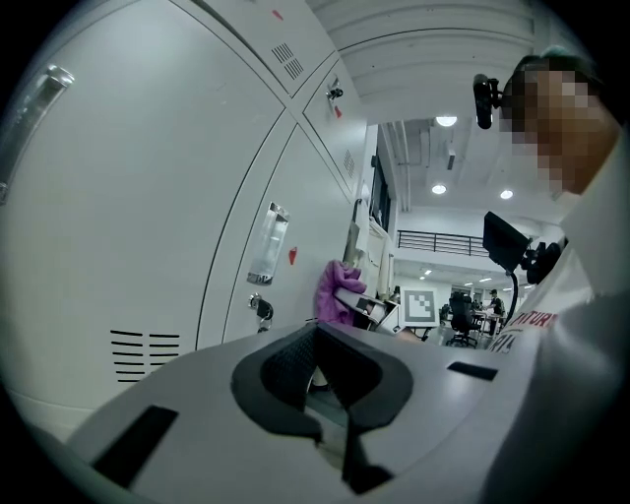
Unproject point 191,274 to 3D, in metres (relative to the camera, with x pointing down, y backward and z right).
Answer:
(0.021, -0.115, -0.116)

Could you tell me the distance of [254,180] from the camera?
0.159m

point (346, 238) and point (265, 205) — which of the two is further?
point (346, 238)

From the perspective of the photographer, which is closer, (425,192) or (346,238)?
(346,238)

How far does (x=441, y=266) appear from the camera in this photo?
4482 millimetres

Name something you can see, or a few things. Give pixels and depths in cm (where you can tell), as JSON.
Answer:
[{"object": "doors", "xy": [147, 226]}, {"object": "cloth", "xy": [327, 283], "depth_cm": 29.1}]

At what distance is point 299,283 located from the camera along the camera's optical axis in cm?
26.1

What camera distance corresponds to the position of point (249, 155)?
146mm

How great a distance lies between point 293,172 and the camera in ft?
0.697

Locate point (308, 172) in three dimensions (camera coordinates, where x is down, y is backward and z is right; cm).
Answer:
(-13.9, -24.2, -1.2)

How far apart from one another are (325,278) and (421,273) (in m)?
6.476

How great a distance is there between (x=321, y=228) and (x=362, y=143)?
43.9 cm

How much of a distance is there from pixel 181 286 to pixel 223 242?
0.197ft

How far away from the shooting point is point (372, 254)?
1.167 meters

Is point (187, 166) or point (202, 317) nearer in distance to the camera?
point (187, 166)

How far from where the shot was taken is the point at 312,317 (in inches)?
12.35

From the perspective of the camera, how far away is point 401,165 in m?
3.894

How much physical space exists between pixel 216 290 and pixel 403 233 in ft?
20.338
